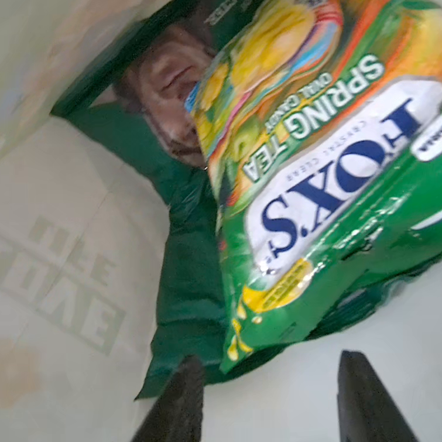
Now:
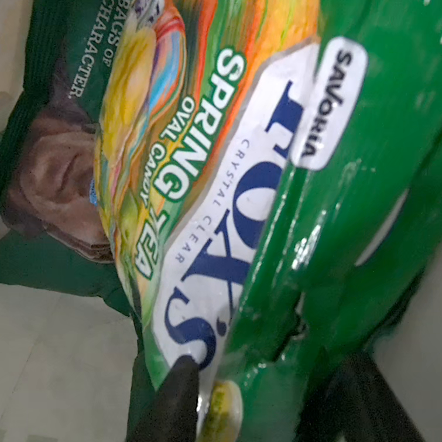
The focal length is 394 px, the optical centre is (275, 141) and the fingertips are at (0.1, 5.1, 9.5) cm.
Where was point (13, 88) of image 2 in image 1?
out of view
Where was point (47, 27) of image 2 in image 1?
out of view
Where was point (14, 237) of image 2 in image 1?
[116, 107]
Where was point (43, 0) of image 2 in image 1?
out of view
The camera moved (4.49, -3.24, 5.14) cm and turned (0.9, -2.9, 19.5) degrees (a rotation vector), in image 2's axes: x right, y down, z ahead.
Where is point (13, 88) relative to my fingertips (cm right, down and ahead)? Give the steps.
Match in image 1: out of view, so can't triangulate
Depth by eye: about 18.1 cm
Right of the camera = (x - centre x) * depth / focal length = (13 - 275) * 18.1 / 394 = -12.0 cm
Down from the camera = (y - centre y) * depth / focal length = (88 - 141) * 18.1 / 394 = -2.4 cm
From the fingertips = (right, down, depth) - fingertips = (-12.0, -2.4, 18.1) - (0.1, 5.1, 9.5) = (-12.1, -7.5, 8.6) cm
Between the fingers? no
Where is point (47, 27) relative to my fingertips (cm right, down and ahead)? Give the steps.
Match in image 1: out of view, so can't triangulate
Depth by eye: about 17.6 cm
Right of the camera: about -10.1 cm
Down from the camera: about -4.8 cm
From the fingertips = (right, down, depth) - fingertips = (-10.1, -4.8, 17.6) - (0.1, 5.1, 9.5) = (-10.2, -9.9, 8.1) cm
Between the fingers? no
